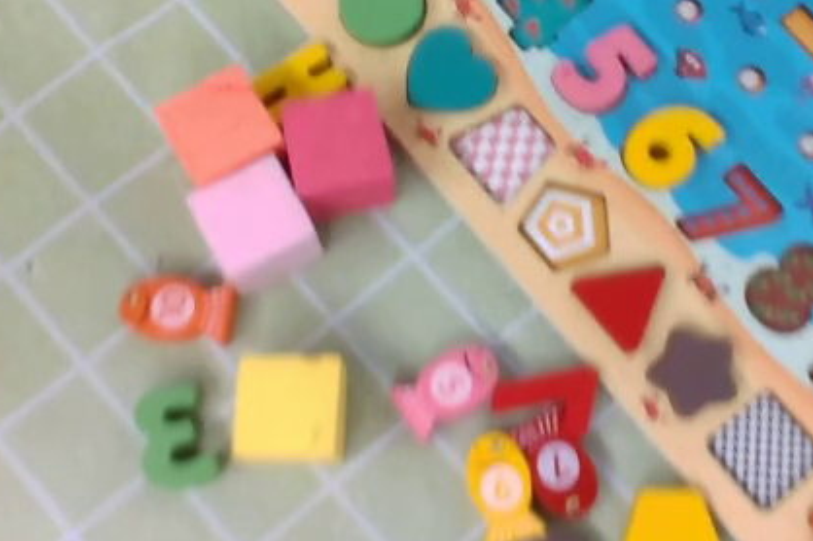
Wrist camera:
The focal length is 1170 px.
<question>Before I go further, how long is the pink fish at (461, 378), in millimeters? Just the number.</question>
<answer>40</answer>
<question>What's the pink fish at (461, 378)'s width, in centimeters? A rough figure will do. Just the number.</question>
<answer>2</answer>
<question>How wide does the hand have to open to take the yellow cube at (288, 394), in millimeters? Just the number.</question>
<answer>37</answer>
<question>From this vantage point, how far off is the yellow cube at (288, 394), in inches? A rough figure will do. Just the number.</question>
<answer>16</answer>
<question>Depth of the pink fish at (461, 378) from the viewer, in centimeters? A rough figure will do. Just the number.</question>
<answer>44</answer>
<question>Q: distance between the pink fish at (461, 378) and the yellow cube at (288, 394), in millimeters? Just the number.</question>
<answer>66</answer>
